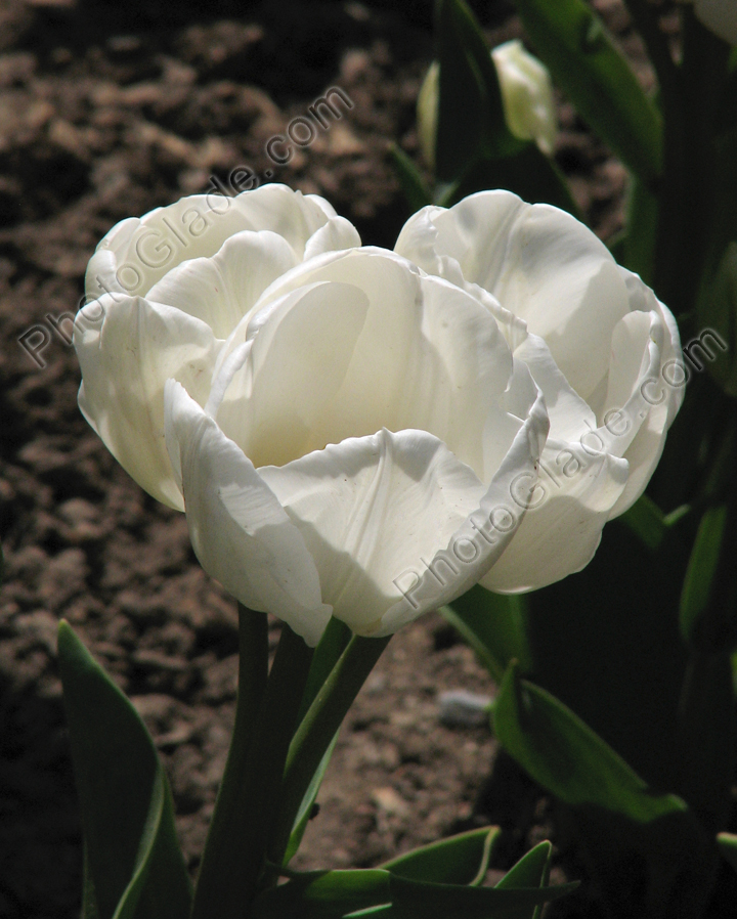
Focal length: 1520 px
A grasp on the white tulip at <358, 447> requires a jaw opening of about 3 inches.
